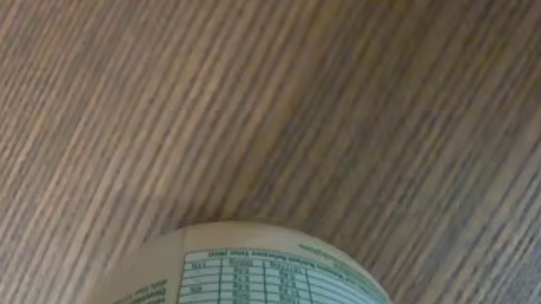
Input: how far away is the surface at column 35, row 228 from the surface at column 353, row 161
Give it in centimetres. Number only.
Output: 8.1
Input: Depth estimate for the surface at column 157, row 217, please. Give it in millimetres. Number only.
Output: 133
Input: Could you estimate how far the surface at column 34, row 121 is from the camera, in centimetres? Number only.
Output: 13.7
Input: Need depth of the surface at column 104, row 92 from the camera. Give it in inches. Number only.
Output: 5.4
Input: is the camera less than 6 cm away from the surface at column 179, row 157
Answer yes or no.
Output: no
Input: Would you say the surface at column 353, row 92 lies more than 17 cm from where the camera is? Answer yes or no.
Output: no
